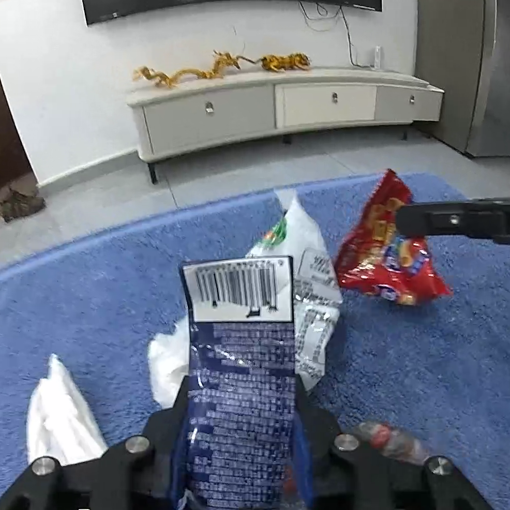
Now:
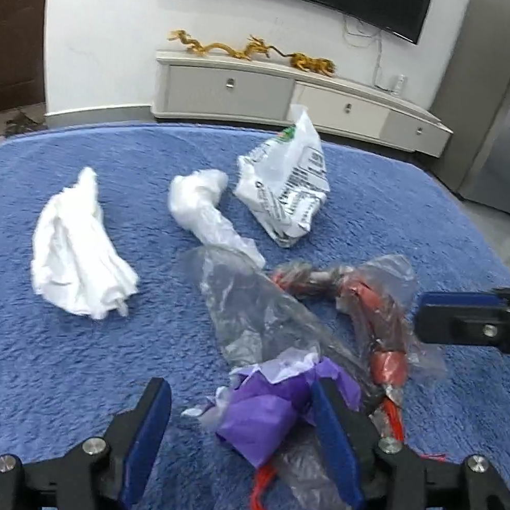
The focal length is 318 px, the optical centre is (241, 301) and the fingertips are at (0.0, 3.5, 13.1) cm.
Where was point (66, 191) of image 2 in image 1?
[43, 382]
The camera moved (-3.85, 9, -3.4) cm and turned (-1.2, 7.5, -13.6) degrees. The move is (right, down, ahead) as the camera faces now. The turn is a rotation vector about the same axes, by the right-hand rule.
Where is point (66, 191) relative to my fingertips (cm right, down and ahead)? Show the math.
Match in image 1: (43, 382)
Lens distortion: too large to triangulate
Estimated depth ≈ 18.5 cm
Right of the camera ≈ -12.0 cm
Down from the camera ≈ -7.6 cm
From the fingertips = (right, down, depth) − fingertips = (-12.0, -7.6, 18.5) − (0.0, 3.5, 13.1) = (-12.0, -11.1, 5.4) cm
Between the fingers? no
